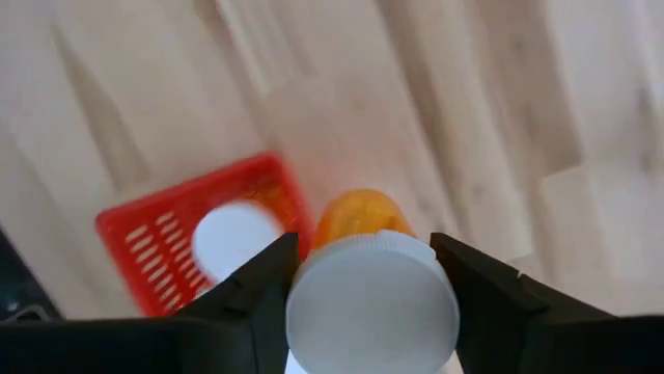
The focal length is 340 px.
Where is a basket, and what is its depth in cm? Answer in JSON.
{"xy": [146, 228], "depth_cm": 20.8}
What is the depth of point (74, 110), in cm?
22.6
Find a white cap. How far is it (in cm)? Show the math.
Location: (371, 308)
Opposite edges: (287, 302), (455, 302)
Size in the image = 455 − 287 = 168 px
True size ≈ 3.9 cm
Depth = focal length × true size / size in the image = 340 × 3.9 / 168 = 7.9 cm
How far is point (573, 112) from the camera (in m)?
0.20
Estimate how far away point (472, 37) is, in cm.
19.9
